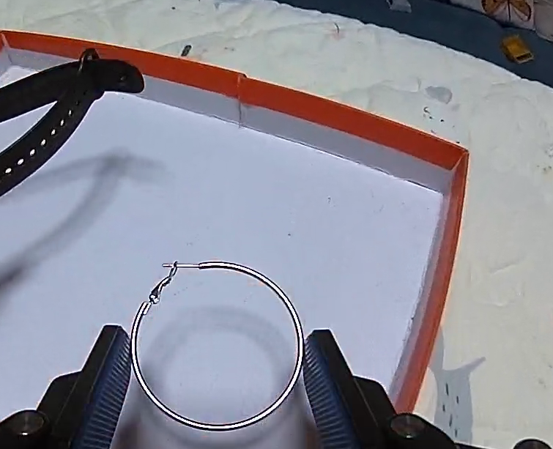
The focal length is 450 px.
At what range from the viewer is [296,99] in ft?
0.68

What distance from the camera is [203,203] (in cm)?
19.8

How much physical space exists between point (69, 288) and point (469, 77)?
28.6 cm

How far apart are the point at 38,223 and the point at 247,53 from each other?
169mm

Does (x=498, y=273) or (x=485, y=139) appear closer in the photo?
(x=498, y=273)

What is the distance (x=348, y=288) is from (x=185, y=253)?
2.66 inches

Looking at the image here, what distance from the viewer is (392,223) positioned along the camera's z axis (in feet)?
0.65

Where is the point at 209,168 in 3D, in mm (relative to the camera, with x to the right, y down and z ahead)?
(-31, -26, 210)

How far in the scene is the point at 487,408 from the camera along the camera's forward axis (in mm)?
151

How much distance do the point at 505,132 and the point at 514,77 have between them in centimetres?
8.1

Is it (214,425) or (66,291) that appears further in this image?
(66,291)

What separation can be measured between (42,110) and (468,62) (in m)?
0.30

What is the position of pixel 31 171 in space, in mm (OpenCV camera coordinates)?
(-84, -18, 138)

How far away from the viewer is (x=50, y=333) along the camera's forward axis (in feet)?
0.51

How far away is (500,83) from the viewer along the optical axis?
291 millimetres

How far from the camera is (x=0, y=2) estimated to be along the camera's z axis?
31.0cm

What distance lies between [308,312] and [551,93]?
275 mm

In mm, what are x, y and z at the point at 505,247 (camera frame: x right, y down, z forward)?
(112, 12, 199)

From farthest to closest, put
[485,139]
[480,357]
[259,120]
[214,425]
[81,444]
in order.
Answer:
[485,139] → [259,120] → [480,357] → [214,425] → [81,444]

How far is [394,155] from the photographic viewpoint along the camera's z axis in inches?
8.08

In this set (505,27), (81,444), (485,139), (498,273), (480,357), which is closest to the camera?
(81,444)

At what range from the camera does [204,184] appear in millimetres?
204

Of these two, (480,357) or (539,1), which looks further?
(539,1)
